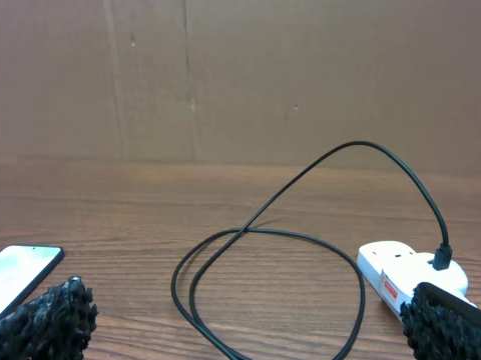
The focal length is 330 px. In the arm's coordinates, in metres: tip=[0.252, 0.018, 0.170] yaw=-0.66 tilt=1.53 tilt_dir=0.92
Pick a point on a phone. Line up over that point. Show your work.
Phone: pixel (0, 285)
Going straight down, the gripper lands: below the picture
Error right in the picture ≈ -0.267 m
Error up in the picture ≈ 0.179 m
Picture right, in the arm's axes = (cos(yaw), sin(yaw)) = (cos(-0.66), sin(-0.66)) = (0.790, -0.613)
Picture up, in the arm's axes = (-sin(yaw), cos(yaw)) = (0.613, 0.790)
Move = error right · picture right + error up · picture up = -0.267 · (0.790, -0.613) + 0.179 · (0.613, 0.790) = (-0.101, 0.305) m
New position = tip + move = (0.252, 0.018) + (-0.101, 0.305) = (0.151, 0.323) m
Length of the move = √((-0.101)² + 0.305²) = 0.321 m
Lined up to begin with (within 0.02 m)? 0.321 ≥ 0.02, so no
